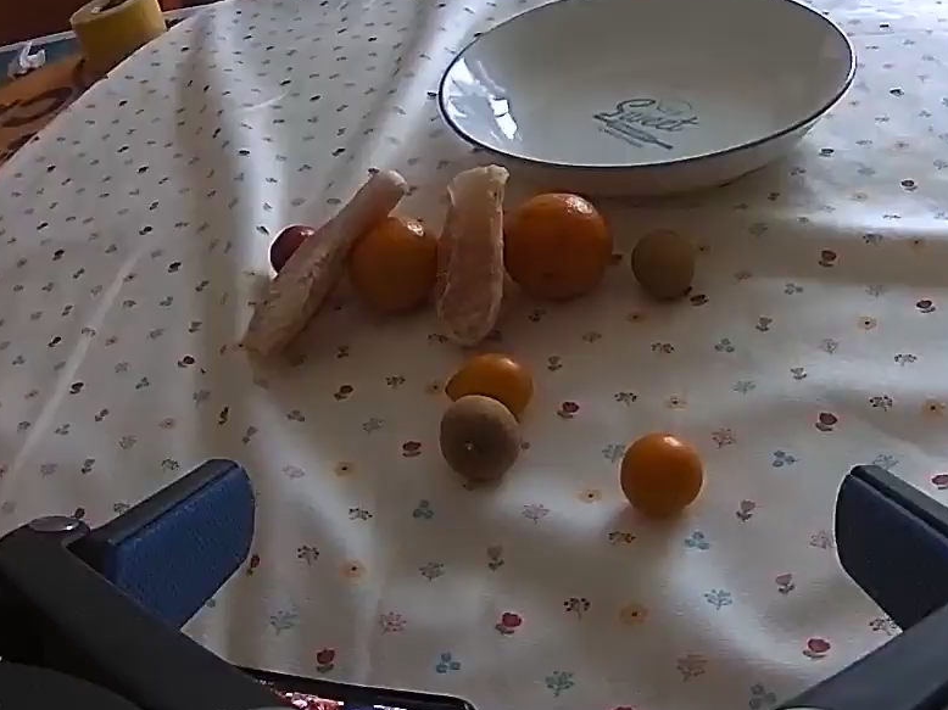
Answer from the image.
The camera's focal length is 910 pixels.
Q: Next: the white plate or the tabletop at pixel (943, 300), which is closer to the camera?
A: The tabletop
Q: Exceeds 60 millimetres in width: the lone kumquat? Yes or no?
A: No
Q: Which has the lower depth value, the lone kumquat or the small brown fruit at pixel (661, 261)?
A: The lone kumquat
Q: What's the straight distance from the lone kumquat at pixel (661, 473) over to the small orange fruit at pixel (492, 380) in millimetres? Roughly is fine. Spell it out.
A: Seventy-one millimetres
